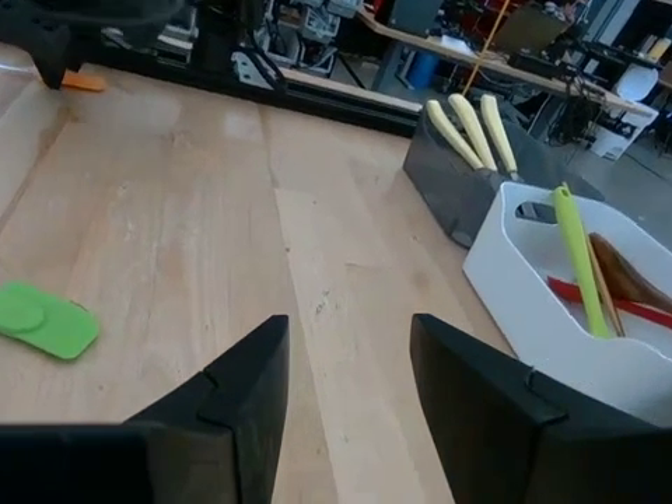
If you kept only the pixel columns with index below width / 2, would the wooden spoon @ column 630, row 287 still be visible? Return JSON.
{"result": "no"}
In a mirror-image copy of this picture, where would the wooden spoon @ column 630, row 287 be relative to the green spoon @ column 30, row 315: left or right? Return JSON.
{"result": "left"}
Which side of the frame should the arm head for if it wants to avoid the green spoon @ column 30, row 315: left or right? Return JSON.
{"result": "right"}
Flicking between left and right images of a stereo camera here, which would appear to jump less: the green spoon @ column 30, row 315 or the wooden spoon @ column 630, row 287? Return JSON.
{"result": "the wooden spoon"}
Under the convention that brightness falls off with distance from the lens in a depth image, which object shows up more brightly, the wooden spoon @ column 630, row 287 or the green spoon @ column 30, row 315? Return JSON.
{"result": "the green spoon"}
